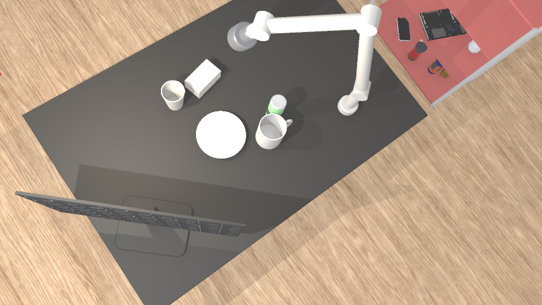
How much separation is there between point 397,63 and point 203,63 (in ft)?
4.769

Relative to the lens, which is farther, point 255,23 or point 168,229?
point 168,229

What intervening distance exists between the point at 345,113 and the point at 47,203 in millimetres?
989

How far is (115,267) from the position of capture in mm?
2070

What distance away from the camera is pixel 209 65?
150.8 cm

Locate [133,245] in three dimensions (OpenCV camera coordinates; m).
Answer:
(-0.428, 0.291, 1.363)

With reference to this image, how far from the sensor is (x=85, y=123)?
145.0 centimetres

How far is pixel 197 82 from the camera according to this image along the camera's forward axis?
1.486m

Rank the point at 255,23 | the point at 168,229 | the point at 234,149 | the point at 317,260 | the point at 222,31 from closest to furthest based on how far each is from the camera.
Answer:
1. the point at 255,23
2. the point at 168,229
3. the point at 234,149
4. the point at 222,31
5. the point at 317,260

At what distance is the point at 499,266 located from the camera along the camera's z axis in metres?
2.334

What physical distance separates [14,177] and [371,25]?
6.108 feet

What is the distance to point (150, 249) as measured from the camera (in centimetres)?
136.8

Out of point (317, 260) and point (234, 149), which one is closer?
point (234, 149)

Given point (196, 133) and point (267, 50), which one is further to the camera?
point (267, 50)

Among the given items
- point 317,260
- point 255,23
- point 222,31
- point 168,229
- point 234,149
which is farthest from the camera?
point 317,260

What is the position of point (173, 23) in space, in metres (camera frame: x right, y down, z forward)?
(-0.539, -0.713, 2.432)

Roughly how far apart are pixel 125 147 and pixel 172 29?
1.178m

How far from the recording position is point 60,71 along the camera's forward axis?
7.459 feet

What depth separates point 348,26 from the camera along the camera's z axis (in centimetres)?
109.4

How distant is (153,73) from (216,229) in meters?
0.656

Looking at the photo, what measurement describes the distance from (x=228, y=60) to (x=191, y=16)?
102.1 centimetres

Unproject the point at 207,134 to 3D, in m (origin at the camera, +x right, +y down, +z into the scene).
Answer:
(-0.215, -0.061, 1.494)

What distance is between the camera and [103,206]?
99.7 cm
